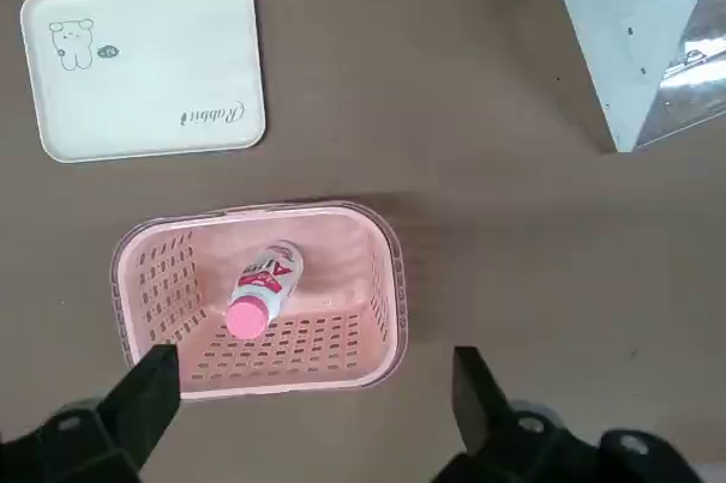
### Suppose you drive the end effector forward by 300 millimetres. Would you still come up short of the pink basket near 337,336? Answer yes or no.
yes

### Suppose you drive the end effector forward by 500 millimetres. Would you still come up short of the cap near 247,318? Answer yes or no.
no

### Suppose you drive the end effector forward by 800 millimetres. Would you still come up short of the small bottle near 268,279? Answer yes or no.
no

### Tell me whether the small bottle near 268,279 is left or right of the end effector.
left

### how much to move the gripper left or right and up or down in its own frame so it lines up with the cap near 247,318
8.8 centimetres left, 9.6 centimetres down

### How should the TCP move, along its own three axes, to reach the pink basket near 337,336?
0.7 centimetres left, 17.1 centimetres down, 41.0 centimetres forward

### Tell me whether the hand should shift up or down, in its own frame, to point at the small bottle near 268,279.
down

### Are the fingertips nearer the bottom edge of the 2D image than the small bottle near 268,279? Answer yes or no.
yes

